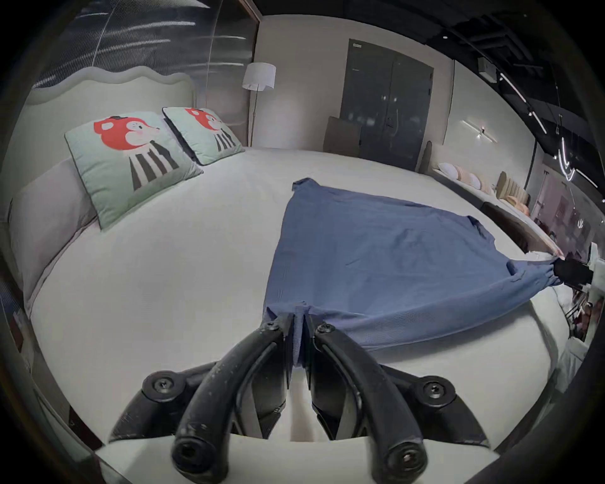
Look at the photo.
Please tell me the depth of the spot at (188, 114) as seen from the camera.
A) 1.1 metres B) 0.3 metres C) 0.6 metres
C

How big is the depth gap between the spot at (249, 95) and the spot at (327, 284)?
A) 3.2 metres B) 1.8 metres
B

Under 1.1 metres from the camera, the spot at (385, 143)?
A) Yes B) No
B

i need the depth for the spot at (414, 139)
A) 2.3 metres B) 4.2 metres
A

Are the camera and the spot at (441, 124) separated by more than 0.96 metres?
A) No B) Yes
B

What is the distance between the camera and the spot at (351, 290)? Roughly is fine.
0.2 metres.

How far apart are the spot at (441, 124) and the spot at (327, 284) in real space, point to point?
A) 7.6 metres B) 3.6 metres
B

